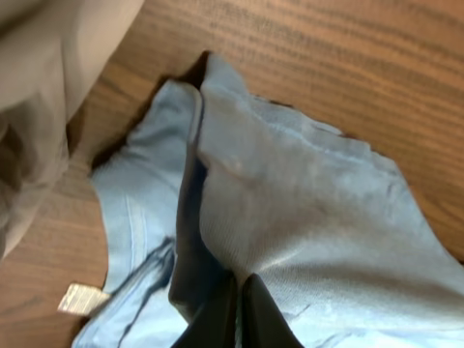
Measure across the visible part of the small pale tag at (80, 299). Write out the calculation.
True size ≈ 2.6 cm
Edges: (64, 296), (103, 304)
Size in pixels = sqrt((103 - 64)^2 + (304 - 296)^2) = 40 px
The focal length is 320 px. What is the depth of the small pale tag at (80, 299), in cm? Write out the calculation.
Depth = focal length * true size / size in pixels = 320 * 2.6 / 40 = 20.8 cm
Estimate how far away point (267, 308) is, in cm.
6.9
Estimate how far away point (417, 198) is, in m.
0.249
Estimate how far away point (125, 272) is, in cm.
21.1
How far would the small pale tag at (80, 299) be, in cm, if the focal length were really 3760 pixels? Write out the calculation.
Depth = focal length * true size / size in pixels = 3760 * 2.6 / 40 = 244.4 cm
